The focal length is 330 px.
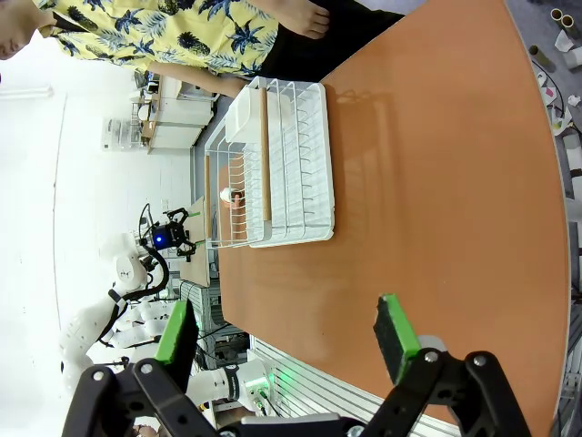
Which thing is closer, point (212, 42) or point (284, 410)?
point (212, 42)

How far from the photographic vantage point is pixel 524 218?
29.2 cm

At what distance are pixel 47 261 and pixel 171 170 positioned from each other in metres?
1.909

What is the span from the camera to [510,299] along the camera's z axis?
0.992ft

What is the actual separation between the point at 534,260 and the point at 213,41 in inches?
31.11

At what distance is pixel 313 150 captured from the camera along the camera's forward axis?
66.6 cm

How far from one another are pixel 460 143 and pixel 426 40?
170 millimetres

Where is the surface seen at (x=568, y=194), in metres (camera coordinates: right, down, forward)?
(0.907, -0.100, 0.799)

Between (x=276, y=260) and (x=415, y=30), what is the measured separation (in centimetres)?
61.1

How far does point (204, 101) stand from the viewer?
11.775 ft

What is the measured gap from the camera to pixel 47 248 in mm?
3022

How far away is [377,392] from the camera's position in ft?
1.587

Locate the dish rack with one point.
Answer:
(273, 163)

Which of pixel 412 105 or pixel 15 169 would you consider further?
pixel 15 169

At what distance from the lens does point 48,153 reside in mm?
3125

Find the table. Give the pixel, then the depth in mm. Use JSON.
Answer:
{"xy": [426, 182], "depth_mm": 419}

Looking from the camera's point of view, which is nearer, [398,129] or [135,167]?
[398,129]

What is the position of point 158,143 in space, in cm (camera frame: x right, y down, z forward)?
(-166.7, -102.2, 382.0)

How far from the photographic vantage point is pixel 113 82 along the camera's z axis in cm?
357.9
